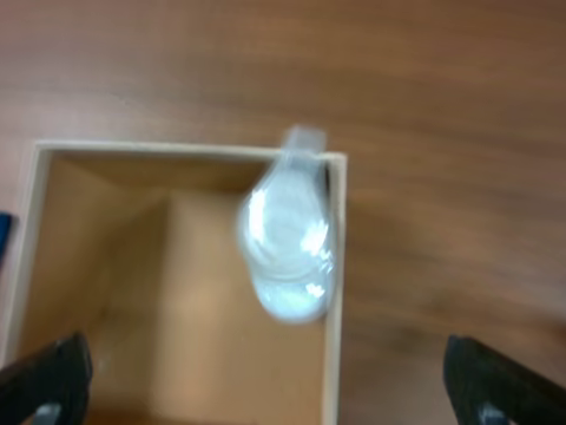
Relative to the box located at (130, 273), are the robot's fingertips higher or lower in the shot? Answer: Lower.
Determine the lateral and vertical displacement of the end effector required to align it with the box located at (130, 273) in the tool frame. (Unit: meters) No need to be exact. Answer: Left: 0.12 meters and down: 0.11 meters.
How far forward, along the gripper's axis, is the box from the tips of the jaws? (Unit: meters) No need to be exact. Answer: Around 0.19 meters.
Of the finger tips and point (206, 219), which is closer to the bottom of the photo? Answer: The finger tips.
